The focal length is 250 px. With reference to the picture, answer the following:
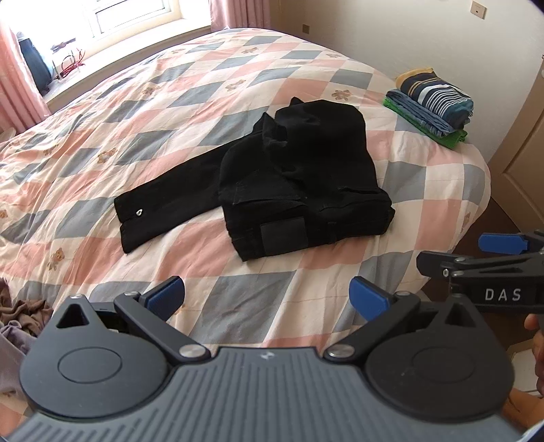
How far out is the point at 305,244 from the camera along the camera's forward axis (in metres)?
0.441

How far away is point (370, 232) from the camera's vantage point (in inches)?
17.58

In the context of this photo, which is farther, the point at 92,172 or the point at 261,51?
the point at 261,51

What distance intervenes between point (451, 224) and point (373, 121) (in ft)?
1.201

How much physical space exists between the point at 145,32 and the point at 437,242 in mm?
2801

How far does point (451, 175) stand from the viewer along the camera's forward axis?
53.1cm

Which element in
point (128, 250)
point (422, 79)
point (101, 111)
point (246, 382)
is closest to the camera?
point (246, 382)

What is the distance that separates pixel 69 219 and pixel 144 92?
0.608 metres

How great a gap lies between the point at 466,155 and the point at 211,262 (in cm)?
78.6

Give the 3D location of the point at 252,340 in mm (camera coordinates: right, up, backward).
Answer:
(-23, -202, -364)

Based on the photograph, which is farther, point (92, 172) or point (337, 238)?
point (92, 172)

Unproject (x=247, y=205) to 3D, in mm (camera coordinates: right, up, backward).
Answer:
(-34, 14, -442)

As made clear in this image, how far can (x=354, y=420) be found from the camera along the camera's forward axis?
35mm

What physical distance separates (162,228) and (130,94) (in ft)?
2.335

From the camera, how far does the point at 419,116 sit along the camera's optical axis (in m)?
0.622

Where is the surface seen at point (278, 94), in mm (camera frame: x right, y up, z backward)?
(36, 356, -691)

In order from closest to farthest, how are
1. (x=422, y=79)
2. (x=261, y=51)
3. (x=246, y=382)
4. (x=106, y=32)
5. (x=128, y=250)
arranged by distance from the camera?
(x=246, y=382) < (x=128, y=250) < (x=422, y=79) < (x=261, y=51) < (x=106, y=32)

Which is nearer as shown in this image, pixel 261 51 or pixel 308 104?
pixel 308 104

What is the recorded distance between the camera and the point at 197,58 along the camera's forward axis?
96.8cm

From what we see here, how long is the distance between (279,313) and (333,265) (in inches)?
5.10

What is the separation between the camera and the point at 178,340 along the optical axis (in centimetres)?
6.5

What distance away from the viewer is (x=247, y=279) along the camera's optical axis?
419 mm

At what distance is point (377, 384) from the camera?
4.4 cm
